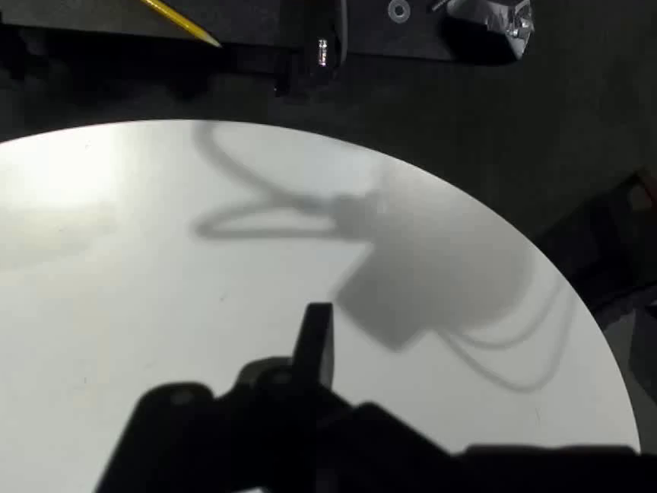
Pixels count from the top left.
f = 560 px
Taking depth into account, point x=438, y=156 and point x=468, y=94 are 16.2 centimeters apart.
Judging by eye, point x=310, y=284 is 50.5 centimeters from the camera.
The z-distance from the camera to point x=468, y=94 is 129.5 centimeters.
Point x=491, y=318 is at a depth of 54.8 centimeters.
Point x=71, y=427 appears at a camera distance of 48.6 centimeters.
Measured from the camera, point x=136, y=166 is 45.8 centimeters away.
Point x=310, y=284 and point x=71, y=427 sit about 23.0 centimeters from each other.
